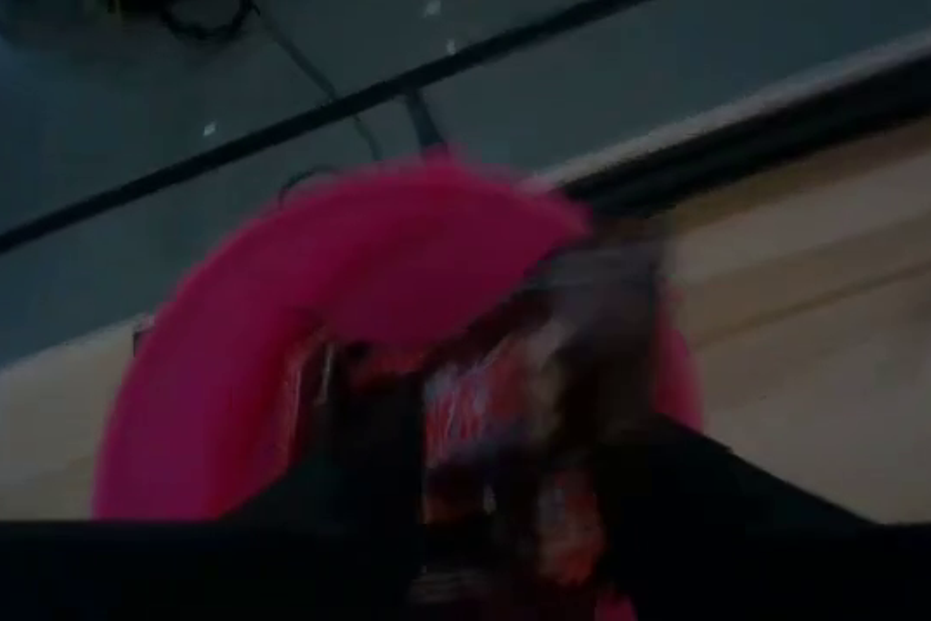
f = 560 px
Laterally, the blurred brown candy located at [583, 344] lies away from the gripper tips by 0.4 inches to the right.
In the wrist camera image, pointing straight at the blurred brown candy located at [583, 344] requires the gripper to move up.
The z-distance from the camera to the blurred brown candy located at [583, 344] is 3.7 inches.
